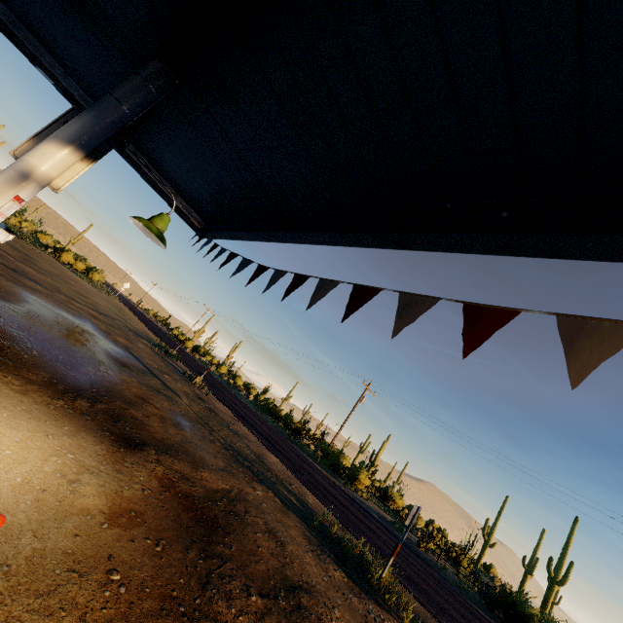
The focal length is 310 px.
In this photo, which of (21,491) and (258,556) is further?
(258,556)

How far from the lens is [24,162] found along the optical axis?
9.40 feet

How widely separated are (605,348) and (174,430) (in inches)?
307

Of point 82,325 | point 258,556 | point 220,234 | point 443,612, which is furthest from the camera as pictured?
point 82,325

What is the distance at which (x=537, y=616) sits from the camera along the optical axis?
44.5 ft

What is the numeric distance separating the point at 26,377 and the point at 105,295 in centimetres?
3426

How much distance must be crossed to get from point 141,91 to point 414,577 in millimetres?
12994

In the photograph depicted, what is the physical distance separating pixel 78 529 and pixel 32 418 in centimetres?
194

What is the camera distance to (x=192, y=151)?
501 centimetres

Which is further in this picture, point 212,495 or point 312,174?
point 212,495

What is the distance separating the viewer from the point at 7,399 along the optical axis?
4.05 metres

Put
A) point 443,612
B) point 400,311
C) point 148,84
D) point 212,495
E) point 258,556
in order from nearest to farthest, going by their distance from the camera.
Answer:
point 400,311, point 148,84, point 258,556, point 212,495, point 443,612

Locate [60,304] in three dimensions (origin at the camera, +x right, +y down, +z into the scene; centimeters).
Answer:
(-976, -28, 1212)

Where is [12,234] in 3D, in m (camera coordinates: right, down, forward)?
(-3.38, -0.87, 3.52)

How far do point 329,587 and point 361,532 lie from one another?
5.92 meters

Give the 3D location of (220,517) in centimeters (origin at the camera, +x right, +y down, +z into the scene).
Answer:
(-142, 322, 487)

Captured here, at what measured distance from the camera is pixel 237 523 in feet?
16.5

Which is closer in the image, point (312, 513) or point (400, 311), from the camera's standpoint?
point (400, 311)

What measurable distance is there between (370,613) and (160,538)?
4031mm

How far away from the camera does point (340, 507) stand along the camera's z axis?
38.8 feet

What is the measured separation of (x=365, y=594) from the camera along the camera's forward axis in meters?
5.79

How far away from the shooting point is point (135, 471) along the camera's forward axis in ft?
14.3

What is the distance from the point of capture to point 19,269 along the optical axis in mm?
13273
